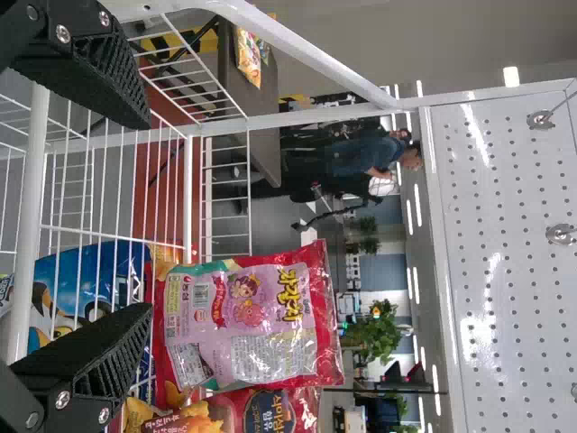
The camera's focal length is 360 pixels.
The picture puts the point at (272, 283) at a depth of 42.9 cm.
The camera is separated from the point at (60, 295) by 43.9 cm.
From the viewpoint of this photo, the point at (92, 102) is 13.4 cm away.
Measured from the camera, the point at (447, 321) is 42.3 cm away.
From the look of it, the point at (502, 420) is 39.1 cm from the camera.
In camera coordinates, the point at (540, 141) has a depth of 42.9 cm.
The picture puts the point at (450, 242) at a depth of 43.8 cm.
